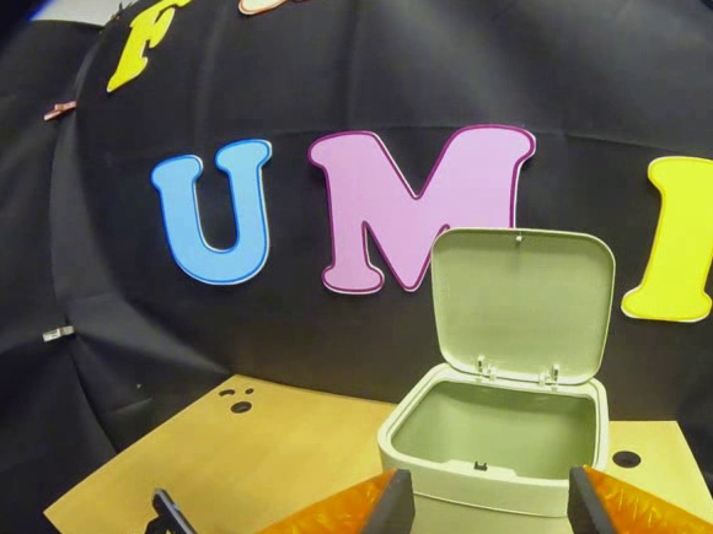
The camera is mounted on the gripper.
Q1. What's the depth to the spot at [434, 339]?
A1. About 66.1 cm.

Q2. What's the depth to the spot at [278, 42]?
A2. About 58.1 cm.

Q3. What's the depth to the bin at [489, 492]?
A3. About 23.2 cm.

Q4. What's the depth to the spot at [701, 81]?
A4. About 33.6 cm.

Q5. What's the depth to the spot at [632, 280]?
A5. About 47.1 cm.

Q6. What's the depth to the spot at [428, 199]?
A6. About 56.8 cm.

